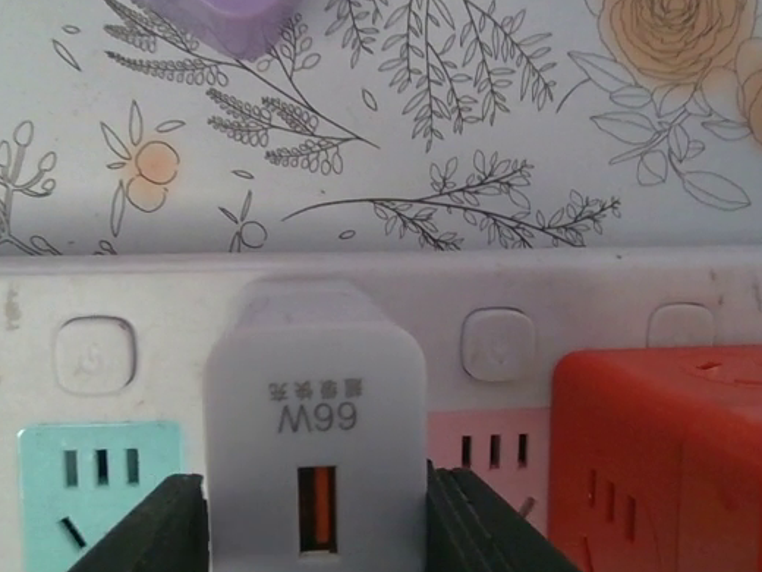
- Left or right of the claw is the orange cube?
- Right
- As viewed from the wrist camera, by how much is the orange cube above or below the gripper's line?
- 0.015 meters up
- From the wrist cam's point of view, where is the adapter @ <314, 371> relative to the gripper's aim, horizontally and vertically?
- 0.001 meters to the left and 0.027 meters up
